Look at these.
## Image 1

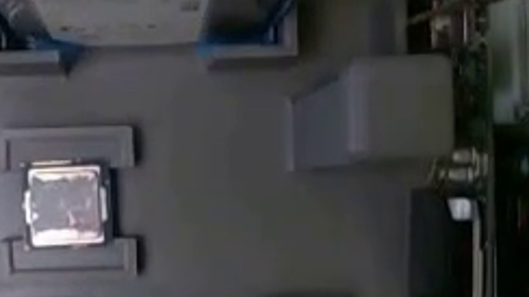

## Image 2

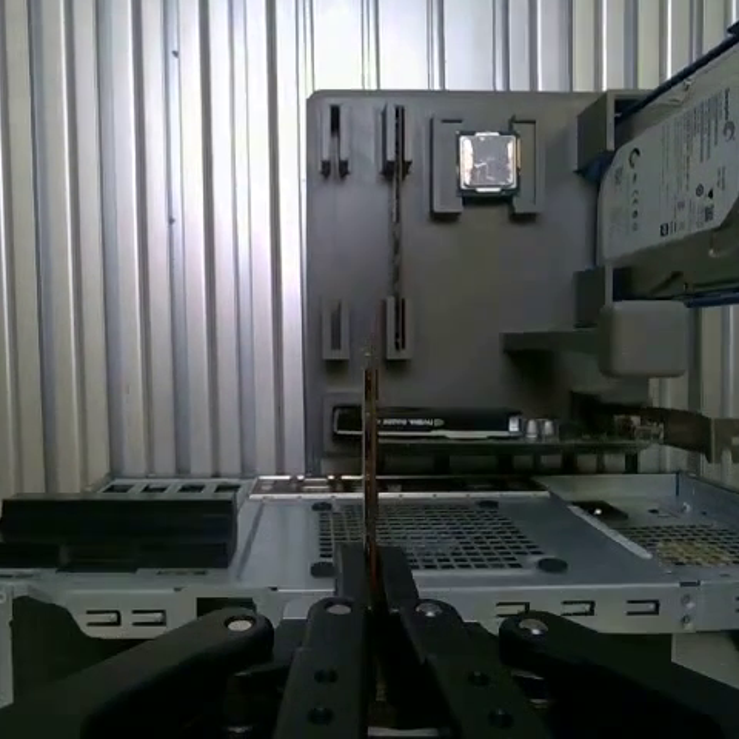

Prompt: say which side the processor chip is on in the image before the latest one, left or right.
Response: left

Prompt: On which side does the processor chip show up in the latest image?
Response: right

